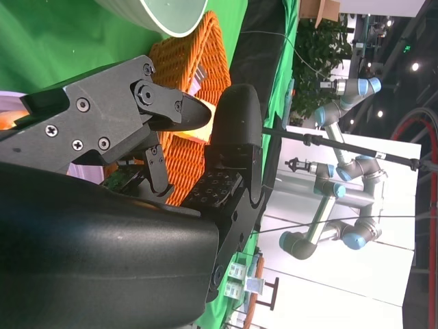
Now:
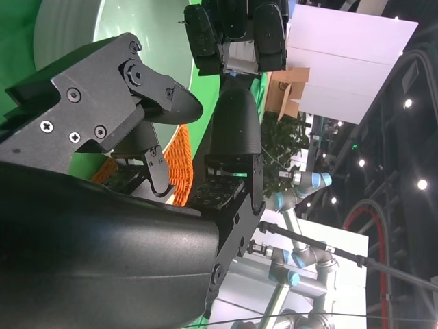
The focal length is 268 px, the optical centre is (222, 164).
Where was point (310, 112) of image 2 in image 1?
[352, 12]
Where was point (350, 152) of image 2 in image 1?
[401, 56]
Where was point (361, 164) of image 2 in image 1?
[415, 69]
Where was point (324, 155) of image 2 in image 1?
[369, 64]
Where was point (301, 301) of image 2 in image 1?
[347, 211]
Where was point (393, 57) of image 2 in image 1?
out of view
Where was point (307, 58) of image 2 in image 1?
out of view
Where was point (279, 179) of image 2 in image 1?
[321, 92]
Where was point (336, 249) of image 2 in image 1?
[387, 155]
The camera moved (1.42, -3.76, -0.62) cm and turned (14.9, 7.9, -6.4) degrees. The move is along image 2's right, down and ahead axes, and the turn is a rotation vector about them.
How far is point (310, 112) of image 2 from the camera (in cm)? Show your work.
Same point in image 1: (352, 12)
Lens distortion: small
Without the rotation = (352, 12) rotated by (-14.9, -7.9, 6.4) degrees = (309, 110)
Parallax in y = 110 − 112 = -2 px, too small to triangulate
Depth by eye ≈ 287.1 cm
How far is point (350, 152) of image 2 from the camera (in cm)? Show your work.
Same point in image 1: (401, 56)
Lens distortion: small
Without the rotation = (401, 56) rotated by (-14.9, -7.9, 6.4) degrees = (350, 151)
Parallax in y = 151 − 152 = -1 px, too small to triangulate
Depth by eye ≈ 544.1 cm
